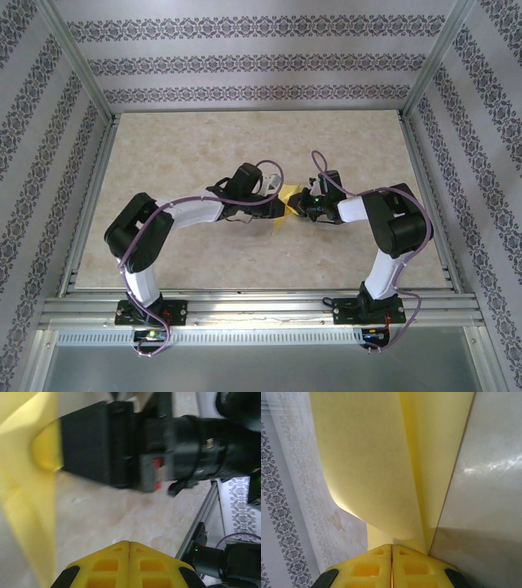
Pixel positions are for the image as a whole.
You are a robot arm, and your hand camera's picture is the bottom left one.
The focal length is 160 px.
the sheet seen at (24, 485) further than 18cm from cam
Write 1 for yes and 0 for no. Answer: 0
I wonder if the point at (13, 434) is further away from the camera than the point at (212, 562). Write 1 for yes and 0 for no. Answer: 0
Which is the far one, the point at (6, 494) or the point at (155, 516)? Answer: the point at (155, 516)
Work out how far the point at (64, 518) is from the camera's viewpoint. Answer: 15.3cm
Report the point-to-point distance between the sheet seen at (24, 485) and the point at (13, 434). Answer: 4.0cm
